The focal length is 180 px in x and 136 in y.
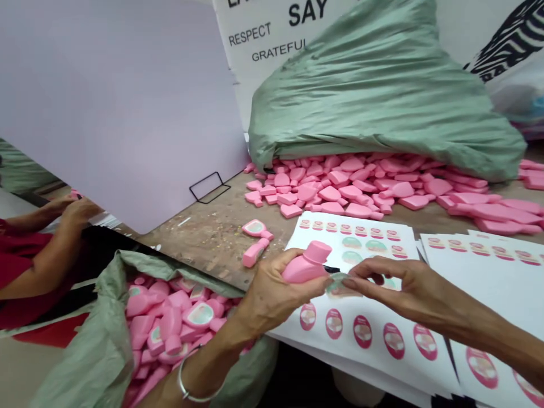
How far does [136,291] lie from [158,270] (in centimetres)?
9.5

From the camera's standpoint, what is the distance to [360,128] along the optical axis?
1.911 feet

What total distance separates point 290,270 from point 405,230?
0.37m

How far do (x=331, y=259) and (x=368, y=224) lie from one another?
0.16m

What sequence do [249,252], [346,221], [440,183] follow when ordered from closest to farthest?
[249,252]
[346,221]
[440,183]

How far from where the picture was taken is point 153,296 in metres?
0.41

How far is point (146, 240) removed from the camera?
508mm

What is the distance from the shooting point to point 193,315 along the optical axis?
0.36 m

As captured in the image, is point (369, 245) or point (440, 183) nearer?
point (369, 245)

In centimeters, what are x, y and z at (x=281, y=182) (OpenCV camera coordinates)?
(3.3, -10.3, 62.9)

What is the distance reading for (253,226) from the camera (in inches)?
18.68

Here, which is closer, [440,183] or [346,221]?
[346,221]

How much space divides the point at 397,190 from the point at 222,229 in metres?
0.52

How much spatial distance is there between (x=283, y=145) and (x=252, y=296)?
0.54 metres

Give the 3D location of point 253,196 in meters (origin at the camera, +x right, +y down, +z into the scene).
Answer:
(-0.064, -0.033, 0.598)

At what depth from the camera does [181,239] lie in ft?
1.62

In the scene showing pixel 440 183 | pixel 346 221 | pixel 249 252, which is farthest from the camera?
pixel 440 183

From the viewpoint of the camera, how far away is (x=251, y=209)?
578 millimetres

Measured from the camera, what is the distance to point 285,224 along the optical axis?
50.5 cm

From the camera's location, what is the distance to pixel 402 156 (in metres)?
0.60

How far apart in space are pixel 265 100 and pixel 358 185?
58.9 cm

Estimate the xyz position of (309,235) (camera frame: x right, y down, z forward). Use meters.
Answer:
(0.090, 0.103, 0.439)

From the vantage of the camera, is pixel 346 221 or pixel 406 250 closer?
pixel 406 250
